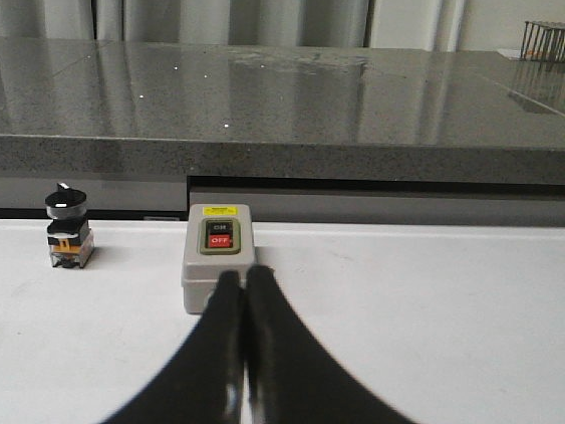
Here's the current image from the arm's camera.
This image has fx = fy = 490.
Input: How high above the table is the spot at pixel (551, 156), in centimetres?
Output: It's 9.0 centimetres up.
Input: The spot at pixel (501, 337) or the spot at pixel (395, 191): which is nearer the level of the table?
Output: It's the spot at pixel (501, 337).
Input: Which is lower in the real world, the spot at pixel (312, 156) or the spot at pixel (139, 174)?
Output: It's the spot at pixel (139, 174).
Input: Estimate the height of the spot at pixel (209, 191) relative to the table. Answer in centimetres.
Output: Its height is 3.3 centimetres.
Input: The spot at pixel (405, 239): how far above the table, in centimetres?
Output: Its height is 0.0 centimetres.
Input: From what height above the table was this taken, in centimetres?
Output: The camera is at 26.7 centimetres.
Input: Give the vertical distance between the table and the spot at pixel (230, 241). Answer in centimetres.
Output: It's 5.2 centimetres up.
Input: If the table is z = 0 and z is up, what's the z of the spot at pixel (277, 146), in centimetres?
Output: Its height is 9.2 centimetres.
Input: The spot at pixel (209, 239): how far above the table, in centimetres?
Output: Its height is 5.2 centimetres.
